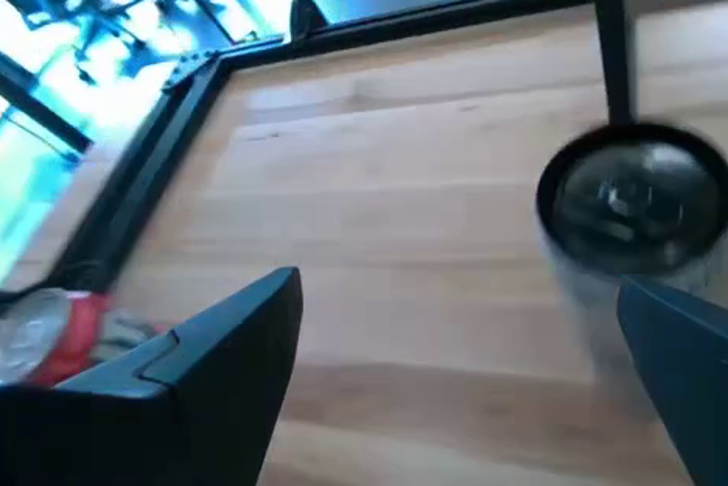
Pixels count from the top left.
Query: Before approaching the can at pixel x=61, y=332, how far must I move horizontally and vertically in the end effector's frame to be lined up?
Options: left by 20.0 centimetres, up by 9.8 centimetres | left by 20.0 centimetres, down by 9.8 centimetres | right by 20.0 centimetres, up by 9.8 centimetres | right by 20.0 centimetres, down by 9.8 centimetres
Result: left by 20.0 centimetres, down by 9.8 centimetres
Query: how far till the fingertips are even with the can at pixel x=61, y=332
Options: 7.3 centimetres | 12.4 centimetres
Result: 12.4 centimetres
